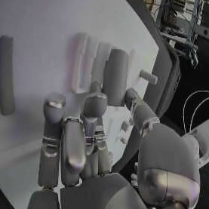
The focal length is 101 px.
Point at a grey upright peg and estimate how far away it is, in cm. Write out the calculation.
Pixel: (114, 75)
Edge pixels: (103, 75), (126, 78)
Apparent span = sqrt((126 - 103)**2 + (78 - 75)**2) = 23 px
True span ~ 3.1 cm
Depth = focal length * true span / apparent span = 101 * 3.1 / 23 = 13.6 cm
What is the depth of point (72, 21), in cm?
8.1
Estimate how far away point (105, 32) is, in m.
0.115
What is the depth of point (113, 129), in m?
0.247
